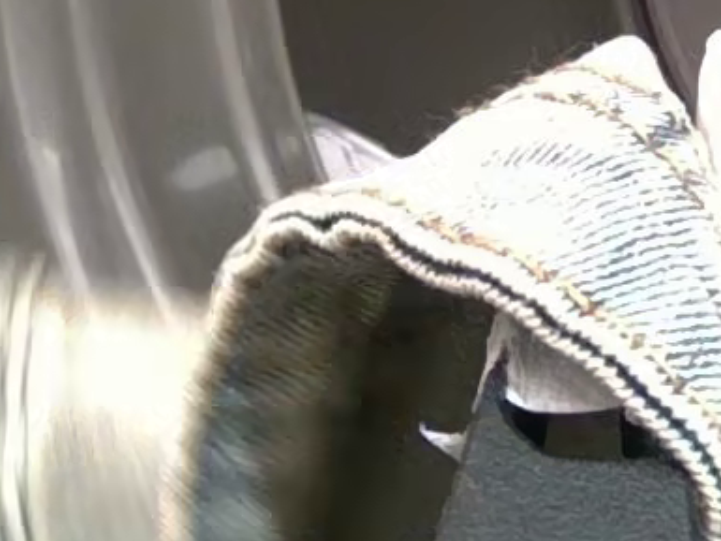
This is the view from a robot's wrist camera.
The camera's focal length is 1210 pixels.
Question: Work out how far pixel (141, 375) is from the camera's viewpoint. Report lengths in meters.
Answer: 0.420

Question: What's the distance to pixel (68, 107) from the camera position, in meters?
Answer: 0.425

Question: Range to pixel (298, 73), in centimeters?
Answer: 39.1

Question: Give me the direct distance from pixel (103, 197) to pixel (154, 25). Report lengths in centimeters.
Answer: 6.1

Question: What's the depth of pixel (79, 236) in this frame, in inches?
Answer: 16.8

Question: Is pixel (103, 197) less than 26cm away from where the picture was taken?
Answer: No.

